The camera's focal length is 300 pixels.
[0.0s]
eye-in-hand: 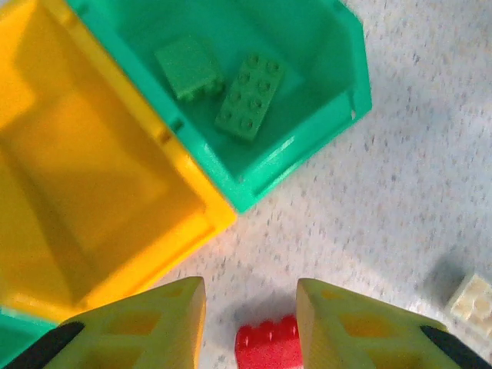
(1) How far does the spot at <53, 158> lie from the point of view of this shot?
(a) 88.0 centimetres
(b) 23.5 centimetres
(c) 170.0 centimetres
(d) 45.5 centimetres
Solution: b
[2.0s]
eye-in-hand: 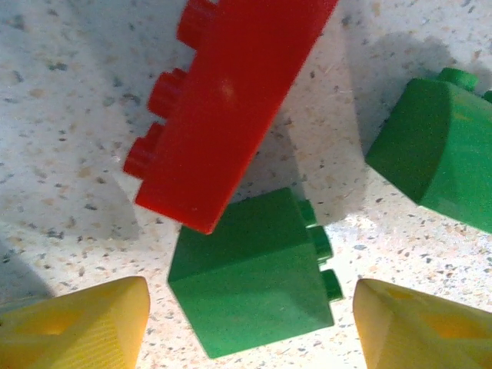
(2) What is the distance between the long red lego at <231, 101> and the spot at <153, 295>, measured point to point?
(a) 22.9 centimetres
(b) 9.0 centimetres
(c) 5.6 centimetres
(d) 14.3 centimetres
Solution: b
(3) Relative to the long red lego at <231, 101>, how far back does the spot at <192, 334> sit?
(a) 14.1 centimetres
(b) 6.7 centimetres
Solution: b
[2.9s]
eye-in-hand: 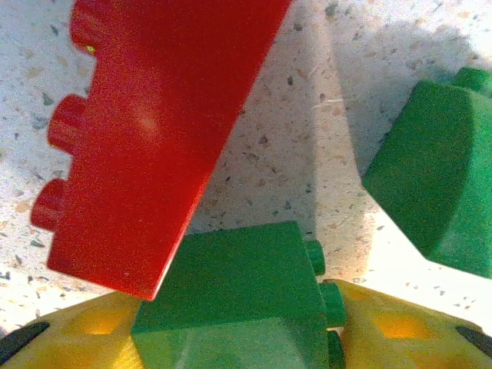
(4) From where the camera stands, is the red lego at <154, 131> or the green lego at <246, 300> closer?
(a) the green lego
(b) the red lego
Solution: b
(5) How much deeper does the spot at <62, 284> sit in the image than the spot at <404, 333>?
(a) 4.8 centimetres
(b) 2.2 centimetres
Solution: b
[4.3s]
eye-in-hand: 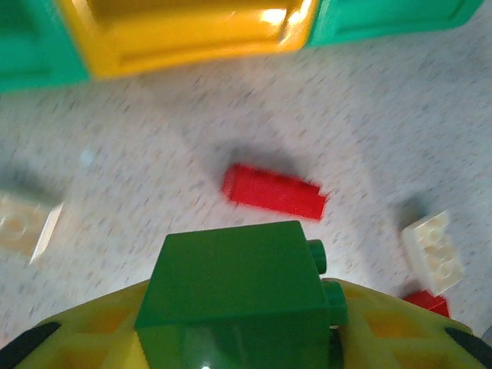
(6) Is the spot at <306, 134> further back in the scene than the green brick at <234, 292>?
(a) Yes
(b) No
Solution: a
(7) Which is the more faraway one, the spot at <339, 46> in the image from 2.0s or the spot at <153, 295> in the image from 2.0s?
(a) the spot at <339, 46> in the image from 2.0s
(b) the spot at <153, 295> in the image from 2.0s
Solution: b
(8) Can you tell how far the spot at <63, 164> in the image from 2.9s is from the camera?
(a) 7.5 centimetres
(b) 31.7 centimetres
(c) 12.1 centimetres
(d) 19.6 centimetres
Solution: a
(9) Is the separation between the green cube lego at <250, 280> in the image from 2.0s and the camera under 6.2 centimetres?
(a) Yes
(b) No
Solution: b
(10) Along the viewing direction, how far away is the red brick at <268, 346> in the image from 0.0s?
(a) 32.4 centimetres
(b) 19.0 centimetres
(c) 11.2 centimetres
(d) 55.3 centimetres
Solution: b
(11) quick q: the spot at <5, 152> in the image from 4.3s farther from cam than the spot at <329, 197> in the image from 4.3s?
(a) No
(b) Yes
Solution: a
